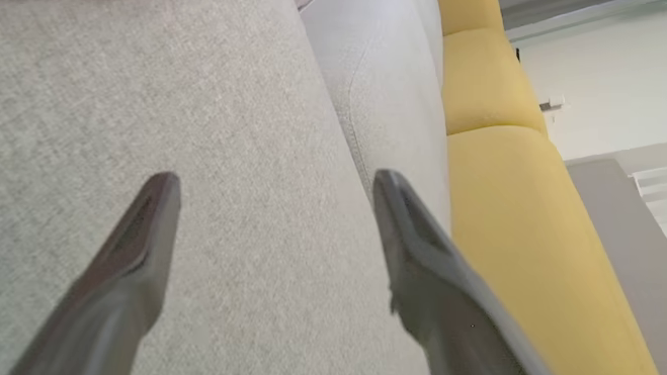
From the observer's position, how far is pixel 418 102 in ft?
3.32

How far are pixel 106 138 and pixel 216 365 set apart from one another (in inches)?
3.75

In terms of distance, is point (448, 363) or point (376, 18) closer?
point (448, 363)

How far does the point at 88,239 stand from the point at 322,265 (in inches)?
6.83

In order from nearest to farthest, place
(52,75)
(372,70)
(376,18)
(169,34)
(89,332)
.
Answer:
(89,332)
(52,75)
(169,34)
(372,70)
(376,18)

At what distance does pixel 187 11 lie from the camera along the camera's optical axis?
208 mm

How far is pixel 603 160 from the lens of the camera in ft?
6.33

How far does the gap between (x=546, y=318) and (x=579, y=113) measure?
5.044 feet

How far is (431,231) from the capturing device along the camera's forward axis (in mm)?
88

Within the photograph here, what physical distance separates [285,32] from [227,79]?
11.1cm

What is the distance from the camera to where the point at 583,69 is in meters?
2.62

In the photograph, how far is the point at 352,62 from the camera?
0.73 m

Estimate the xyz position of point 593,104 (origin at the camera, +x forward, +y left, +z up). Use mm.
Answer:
(2274, -1132, 368)

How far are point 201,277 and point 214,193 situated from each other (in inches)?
1.41

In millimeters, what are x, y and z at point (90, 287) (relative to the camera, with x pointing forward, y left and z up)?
(73, 37, -15)

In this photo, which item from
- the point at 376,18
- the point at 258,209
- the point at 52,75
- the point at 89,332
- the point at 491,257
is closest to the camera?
the point at 89,332

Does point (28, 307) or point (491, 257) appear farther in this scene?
point (491, 257)

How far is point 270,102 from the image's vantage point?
0.28 m

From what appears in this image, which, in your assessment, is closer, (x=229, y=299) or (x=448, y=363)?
(x=448, y=363)

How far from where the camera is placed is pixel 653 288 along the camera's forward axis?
1374 millimetres

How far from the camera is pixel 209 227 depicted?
0.20 meters

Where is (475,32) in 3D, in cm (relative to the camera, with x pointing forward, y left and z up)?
(264.0, -73.9, 81.7)

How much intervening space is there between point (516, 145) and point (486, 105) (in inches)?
11.63
